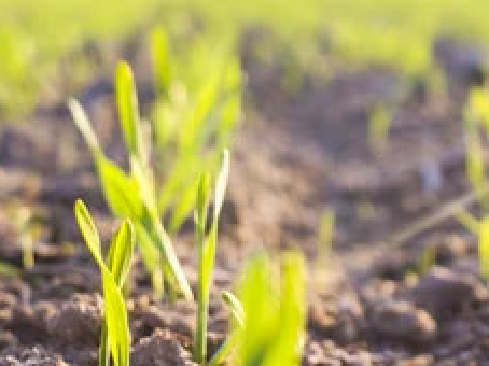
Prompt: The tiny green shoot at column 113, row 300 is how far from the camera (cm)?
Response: 47.6 cm.

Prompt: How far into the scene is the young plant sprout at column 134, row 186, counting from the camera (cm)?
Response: 55.3 cm.

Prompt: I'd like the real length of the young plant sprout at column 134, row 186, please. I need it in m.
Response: 0.088 m.

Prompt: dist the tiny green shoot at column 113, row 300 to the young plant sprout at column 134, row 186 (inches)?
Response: 3.5 in.

